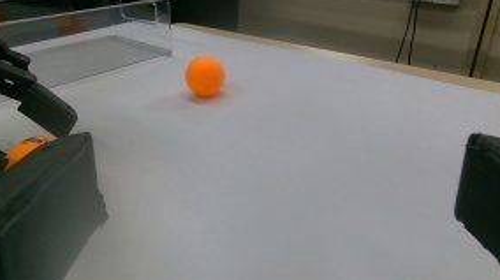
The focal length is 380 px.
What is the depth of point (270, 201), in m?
0.24
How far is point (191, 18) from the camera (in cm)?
111.2
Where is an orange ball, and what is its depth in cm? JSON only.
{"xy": [206, 73], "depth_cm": 37.0}
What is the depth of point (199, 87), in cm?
37.3
